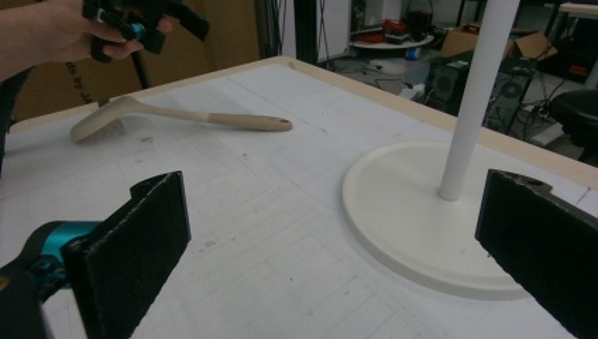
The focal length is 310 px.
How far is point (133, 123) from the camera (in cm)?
48.4
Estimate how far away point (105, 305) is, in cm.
5.5
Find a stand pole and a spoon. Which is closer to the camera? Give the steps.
Stand pole: at (473, 99), depth ≈ 23.7 cm
Spoon: at (184, 117), depth ≈ 45.5 cm
Depths: 23.7 < 45.5
Answer: stand pole
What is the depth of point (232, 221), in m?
0.298
